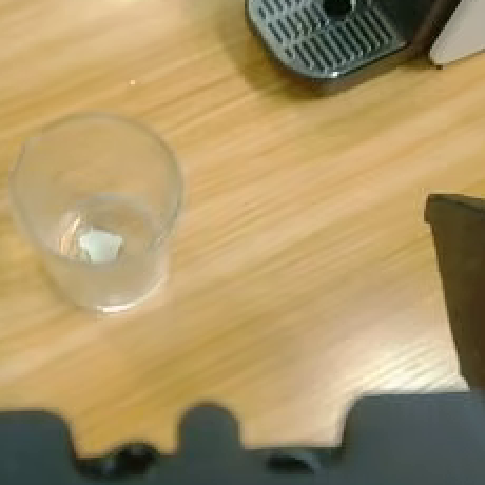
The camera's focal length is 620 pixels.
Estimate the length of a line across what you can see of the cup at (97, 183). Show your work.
True size ~ 9.1 cm
Edges: (72, 301), (112, 117)
Apparent size = sqrt((112 - 72)**2 + (301 - 117)**2) = 188 px
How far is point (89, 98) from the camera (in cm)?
36.7
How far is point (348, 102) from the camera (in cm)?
37.8
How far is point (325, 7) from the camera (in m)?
0.368
